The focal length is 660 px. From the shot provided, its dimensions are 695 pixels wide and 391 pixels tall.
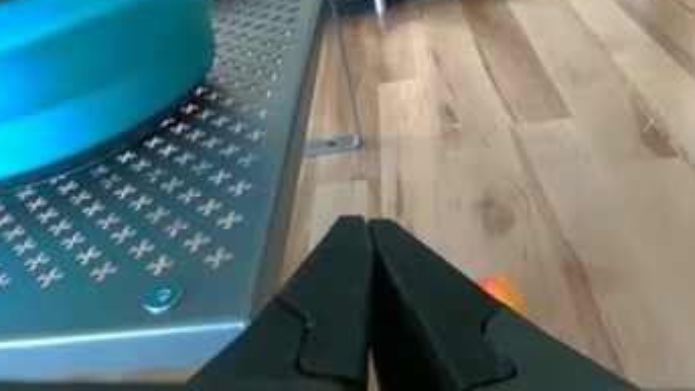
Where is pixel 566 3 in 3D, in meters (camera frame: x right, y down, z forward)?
(0.221, -0.196, 0.665)

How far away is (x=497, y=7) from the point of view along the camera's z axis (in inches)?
27.32

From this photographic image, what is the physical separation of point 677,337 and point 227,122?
21.8cm

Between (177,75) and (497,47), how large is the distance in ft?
1.40

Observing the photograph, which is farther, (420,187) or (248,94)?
(420,187)

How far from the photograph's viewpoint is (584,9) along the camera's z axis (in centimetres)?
64.5

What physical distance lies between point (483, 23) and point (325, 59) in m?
0.16

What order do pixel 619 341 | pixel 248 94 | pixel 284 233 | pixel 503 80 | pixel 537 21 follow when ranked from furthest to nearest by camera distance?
pixel 537 21 → pixel 503 80 → pixel 619 341 → pixel 248 94 → pixel 284 233

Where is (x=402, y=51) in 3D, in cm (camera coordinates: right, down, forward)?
(5.2, -14.0, 63.1)

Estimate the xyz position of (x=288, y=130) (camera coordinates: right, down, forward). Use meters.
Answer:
(-0.020, -0.022, 0.223)

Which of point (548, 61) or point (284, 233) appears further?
point (548, 61)

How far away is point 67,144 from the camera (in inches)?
8.32

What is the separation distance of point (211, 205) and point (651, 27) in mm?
516

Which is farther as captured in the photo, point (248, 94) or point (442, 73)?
point (442, 73)

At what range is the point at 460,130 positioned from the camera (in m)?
0.49

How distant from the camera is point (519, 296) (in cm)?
33.5

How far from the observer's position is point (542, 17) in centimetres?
64.4

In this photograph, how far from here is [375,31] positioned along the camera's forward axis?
69.4cm

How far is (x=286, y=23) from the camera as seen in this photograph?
1.051ft

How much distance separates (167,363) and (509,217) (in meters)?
0.27

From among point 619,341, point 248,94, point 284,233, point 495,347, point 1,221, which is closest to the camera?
point 495,347

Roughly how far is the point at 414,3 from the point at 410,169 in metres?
0.36

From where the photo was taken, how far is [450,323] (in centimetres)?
7.2
